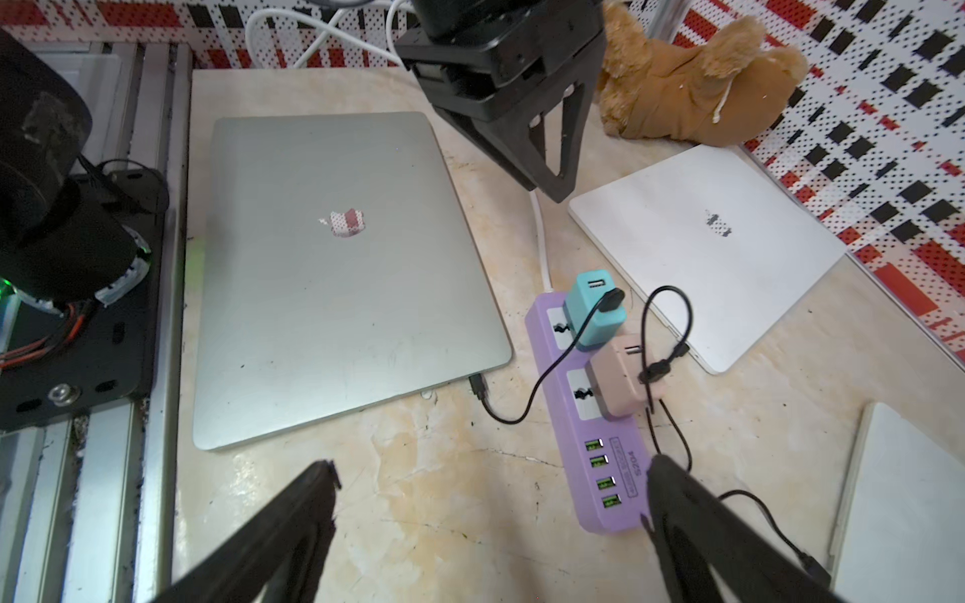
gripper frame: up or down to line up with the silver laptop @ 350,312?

down

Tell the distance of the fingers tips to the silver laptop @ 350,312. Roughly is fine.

20 cm

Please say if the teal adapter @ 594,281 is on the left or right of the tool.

right

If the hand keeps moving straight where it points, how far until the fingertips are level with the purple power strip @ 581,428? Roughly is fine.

11 cm

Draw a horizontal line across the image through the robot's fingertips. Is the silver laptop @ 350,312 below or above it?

above

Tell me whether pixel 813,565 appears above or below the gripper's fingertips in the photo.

below

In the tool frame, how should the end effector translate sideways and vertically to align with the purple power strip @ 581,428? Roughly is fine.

6 cm to the right and 9 cm down

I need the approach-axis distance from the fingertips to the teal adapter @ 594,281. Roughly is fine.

16 cm

